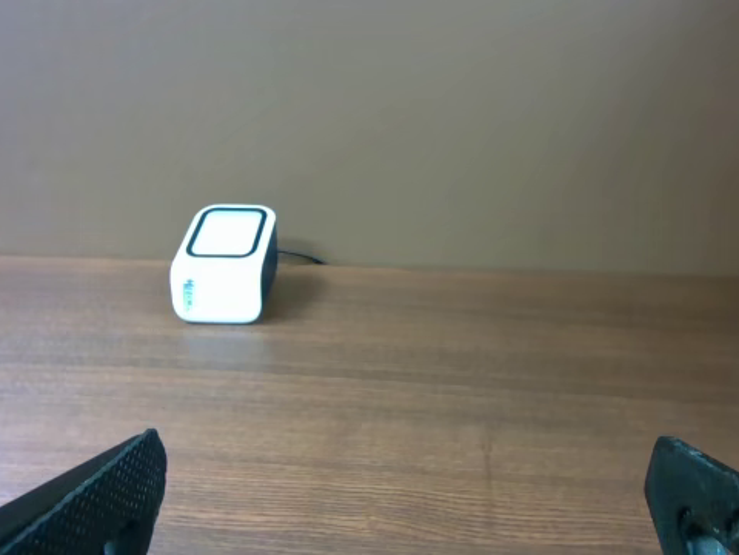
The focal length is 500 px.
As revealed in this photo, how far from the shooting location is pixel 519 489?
318mm

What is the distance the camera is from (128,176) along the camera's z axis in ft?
2.068

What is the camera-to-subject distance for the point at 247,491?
32.3 cm

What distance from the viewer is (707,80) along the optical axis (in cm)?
52.7

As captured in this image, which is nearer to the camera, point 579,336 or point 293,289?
point 579,336

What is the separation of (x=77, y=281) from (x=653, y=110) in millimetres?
696

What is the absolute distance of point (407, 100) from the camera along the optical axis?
1.855 feet

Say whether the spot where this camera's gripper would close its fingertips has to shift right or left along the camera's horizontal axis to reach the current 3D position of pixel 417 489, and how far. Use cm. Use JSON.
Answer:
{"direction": "right", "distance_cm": 2.5}

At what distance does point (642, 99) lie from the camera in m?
0.541

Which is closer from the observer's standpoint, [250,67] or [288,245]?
[250,67]

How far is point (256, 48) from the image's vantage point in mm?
557

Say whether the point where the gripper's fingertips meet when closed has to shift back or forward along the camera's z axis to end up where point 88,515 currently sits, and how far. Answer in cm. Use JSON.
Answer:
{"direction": "back", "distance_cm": 1.8}

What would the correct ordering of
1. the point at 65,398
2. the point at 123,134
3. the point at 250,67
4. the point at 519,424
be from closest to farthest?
the point at 519,424, the point at 65,398, the point at 250,67, the point at 123,134

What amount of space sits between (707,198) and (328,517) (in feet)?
1.875

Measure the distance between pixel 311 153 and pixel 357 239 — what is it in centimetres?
12.0

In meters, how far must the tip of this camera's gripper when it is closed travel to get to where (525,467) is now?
0.277

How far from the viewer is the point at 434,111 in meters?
0.567

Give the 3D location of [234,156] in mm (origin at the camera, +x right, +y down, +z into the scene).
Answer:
(-159, -145, 609)

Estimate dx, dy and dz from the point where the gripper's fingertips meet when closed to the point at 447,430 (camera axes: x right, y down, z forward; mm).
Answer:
(52, 80, 275)

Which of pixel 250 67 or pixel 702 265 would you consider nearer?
pixel 250 67

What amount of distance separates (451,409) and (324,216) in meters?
0.323

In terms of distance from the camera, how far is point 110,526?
0.082m

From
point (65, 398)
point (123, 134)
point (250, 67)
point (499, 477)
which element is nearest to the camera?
point (499, 477)

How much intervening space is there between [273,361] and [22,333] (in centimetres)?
25.4

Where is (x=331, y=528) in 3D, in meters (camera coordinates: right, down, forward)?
(-0.022, 0.148, 0.297)

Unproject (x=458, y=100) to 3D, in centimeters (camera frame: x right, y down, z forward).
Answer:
(10.1, -20.0, 56.0)

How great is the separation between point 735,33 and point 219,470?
0.653m
